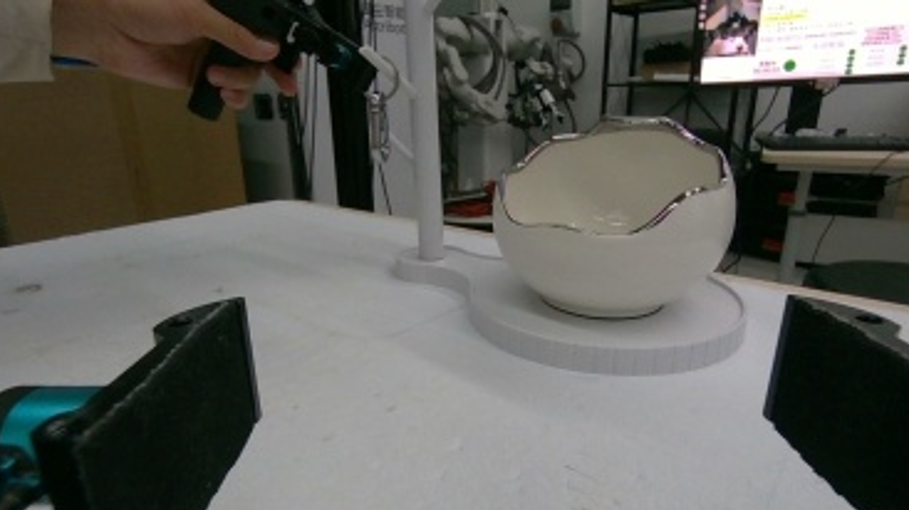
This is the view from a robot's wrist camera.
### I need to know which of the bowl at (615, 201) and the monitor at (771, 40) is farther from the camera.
the monitor

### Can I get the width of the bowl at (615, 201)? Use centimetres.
12.2 centimetres

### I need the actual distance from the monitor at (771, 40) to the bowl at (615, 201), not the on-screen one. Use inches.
58.0 inches

